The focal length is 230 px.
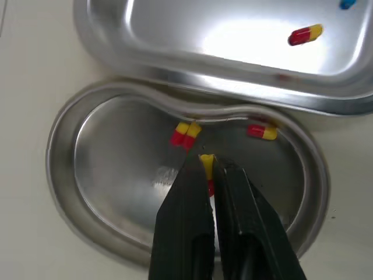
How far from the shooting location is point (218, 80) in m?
0.130

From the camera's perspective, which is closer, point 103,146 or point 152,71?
point 152,71

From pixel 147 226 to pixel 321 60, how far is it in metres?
0.166

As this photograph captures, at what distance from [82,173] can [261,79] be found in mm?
146

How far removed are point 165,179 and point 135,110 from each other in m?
0.054

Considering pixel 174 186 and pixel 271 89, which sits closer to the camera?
pixel 174 186

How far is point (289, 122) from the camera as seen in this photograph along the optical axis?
132mm

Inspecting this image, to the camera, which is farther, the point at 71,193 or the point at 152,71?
the point at 71,193

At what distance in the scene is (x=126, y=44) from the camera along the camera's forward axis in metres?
0.164

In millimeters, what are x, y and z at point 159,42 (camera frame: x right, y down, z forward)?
(-23, -72, 168)

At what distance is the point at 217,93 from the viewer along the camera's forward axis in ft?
0.434

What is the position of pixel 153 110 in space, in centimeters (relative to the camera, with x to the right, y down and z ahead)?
(-2.6, -2.1, 16.4)

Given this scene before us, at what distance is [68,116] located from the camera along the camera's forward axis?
15.9 centimetres

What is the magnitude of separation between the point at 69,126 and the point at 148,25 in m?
0.094

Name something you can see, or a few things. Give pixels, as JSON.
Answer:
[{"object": "red-yellow capsule", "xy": [206, 158]}]

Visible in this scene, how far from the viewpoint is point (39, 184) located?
17.6 cm

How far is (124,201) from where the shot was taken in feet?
0.572

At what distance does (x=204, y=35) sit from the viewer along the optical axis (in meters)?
0.159
